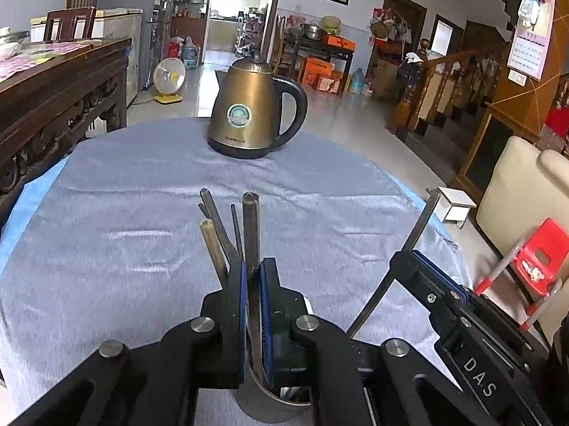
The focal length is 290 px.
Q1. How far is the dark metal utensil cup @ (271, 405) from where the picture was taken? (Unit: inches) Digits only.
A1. 7.0

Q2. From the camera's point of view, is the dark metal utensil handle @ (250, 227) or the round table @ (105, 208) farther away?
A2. round table

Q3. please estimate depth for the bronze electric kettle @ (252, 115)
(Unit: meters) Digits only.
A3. 0.605

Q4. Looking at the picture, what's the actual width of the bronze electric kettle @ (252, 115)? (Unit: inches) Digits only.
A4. 8.1

